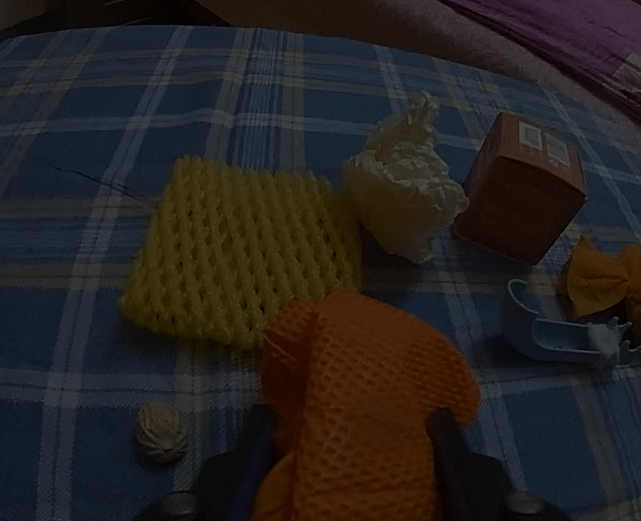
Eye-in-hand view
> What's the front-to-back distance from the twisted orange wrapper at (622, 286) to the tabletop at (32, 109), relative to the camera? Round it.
0.05 meters
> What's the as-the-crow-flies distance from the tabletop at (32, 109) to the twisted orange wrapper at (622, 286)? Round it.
0.34 meters
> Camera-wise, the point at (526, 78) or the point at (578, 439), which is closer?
the point at (578, 439)
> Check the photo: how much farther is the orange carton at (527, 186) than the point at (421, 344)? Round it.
0.06 meters
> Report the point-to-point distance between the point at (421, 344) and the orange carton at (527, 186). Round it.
0.10 meters
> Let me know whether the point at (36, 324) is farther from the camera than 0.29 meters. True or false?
false
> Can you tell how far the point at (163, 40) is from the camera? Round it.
0.29 meters
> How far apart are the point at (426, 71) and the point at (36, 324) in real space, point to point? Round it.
0.30 meters
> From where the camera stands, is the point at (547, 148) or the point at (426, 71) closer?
the point at (547, 148)
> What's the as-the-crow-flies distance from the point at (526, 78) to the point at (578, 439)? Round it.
0.68 meters
